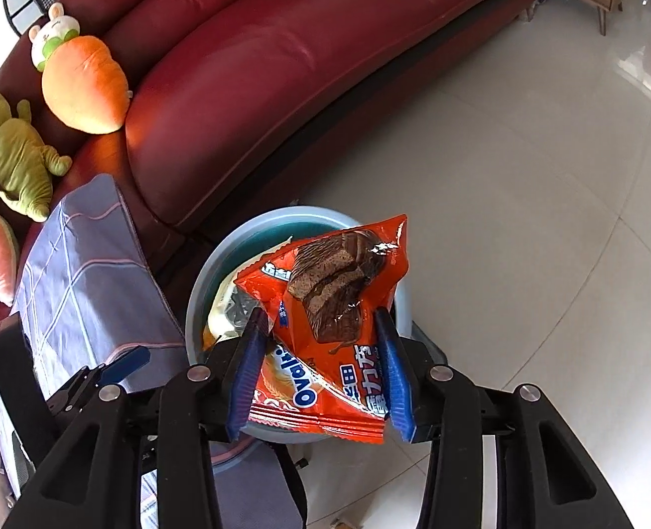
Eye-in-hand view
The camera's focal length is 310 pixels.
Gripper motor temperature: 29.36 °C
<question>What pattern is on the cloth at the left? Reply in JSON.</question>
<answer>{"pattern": "plaid lines"}</answer>
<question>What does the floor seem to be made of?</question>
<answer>The floor seems to be made of glossy tiles.</answer>
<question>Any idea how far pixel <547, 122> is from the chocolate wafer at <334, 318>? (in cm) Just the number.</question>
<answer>95.9</answer>
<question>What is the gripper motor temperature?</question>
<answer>29.36 °C</answer>
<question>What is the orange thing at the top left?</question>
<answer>a plush toy</answer>
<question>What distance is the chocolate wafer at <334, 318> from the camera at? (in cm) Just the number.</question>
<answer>10.9</answer>
